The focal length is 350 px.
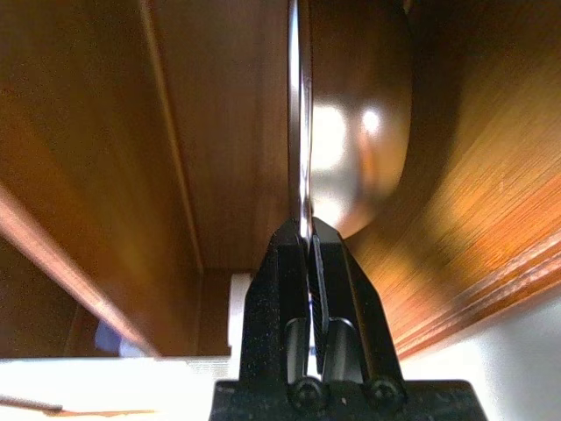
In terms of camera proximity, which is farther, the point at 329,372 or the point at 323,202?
the point at 323,202

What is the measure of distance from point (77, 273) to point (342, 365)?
10.9 cm

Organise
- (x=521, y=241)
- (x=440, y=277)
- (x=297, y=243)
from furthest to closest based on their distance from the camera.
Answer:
(x=440, y=277) → (x=521, y=241) → (x=297, y=243)

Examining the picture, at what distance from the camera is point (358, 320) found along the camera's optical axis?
0.072 meters

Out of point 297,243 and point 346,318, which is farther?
point 297,243

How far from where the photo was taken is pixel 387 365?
0.067 metres

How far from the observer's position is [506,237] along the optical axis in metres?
0.124

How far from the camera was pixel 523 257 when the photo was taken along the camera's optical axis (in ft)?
0.386

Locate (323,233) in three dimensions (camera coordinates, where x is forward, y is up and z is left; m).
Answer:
(0.095, -0.007, -0.013)

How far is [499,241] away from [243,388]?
0.113 meters

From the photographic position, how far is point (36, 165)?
10.6cm

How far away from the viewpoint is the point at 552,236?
0.351 ft

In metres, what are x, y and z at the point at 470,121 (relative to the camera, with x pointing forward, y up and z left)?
(0.140, 0.036, -0.079)

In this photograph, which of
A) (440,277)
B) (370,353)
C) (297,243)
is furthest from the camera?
(440,277)

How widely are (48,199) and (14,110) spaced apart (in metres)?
0.030

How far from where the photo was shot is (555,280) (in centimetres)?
10.7

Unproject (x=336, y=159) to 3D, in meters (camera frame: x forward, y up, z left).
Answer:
(0.115, 0.017, -0.020)

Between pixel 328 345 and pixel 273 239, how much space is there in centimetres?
3.3

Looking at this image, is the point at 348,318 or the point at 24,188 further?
the point at 24,188

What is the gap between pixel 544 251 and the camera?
0.360 ft

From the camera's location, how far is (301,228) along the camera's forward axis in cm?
9.9

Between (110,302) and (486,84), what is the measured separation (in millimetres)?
188
